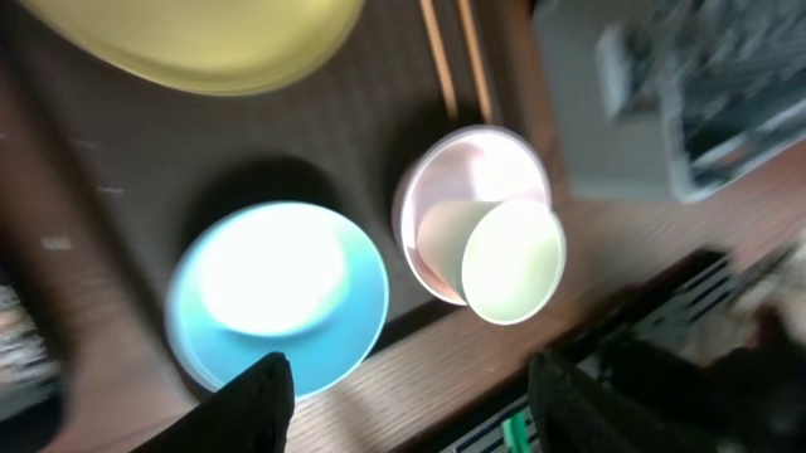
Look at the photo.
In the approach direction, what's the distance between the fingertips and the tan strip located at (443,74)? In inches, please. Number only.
9.7
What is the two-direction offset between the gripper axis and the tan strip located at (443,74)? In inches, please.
right: 1.1, up: 1.6
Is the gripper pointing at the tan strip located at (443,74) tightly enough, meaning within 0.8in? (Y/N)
N.
